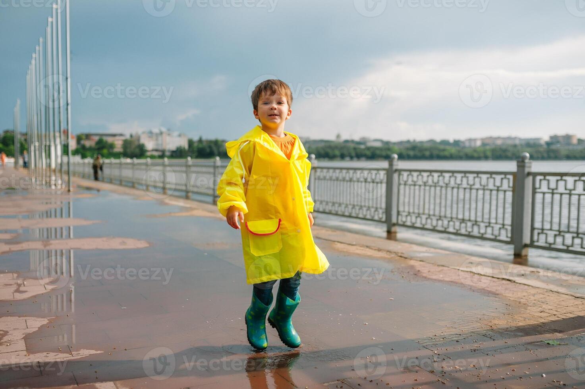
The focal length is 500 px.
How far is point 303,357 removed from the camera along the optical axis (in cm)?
312

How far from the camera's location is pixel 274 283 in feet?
10.4

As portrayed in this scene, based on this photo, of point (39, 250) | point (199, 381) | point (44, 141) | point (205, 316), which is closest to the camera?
point (199, 381)

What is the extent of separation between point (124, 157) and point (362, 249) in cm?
2443

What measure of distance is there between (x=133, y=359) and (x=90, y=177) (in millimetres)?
33628

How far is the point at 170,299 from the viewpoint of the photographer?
4414 millimetres

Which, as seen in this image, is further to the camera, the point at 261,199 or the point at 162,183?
the point at 162,183

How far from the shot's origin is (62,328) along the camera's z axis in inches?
142

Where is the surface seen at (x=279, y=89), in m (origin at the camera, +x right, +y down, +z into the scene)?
(-0.08, -0.65, 3.11)

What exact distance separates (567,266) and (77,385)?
6097 millimetres

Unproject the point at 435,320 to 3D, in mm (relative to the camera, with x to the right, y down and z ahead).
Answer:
(1096, 970, 3869)

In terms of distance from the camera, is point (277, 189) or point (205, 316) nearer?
point (277, 189)

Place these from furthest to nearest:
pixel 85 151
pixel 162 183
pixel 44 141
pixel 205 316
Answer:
pixel 85 151 → pixel 44 141 → pixel 162 183 → pixel 205 316

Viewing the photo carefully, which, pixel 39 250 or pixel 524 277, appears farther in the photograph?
pixel 39 250

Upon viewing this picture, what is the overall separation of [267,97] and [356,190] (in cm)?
690

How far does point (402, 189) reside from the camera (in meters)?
8.74

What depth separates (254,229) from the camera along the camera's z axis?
301 centimetres

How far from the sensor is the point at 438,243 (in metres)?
8.30

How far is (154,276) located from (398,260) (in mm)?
2941

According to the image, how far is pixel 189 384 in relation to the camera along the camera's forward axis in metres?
2.71

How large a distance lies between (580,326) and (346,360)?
1.91 meters

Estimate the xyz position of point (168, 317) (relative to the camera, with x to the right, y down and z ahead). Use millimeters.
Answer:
(-958, 950, 3877)

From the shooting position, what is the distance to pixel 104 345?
3268mm
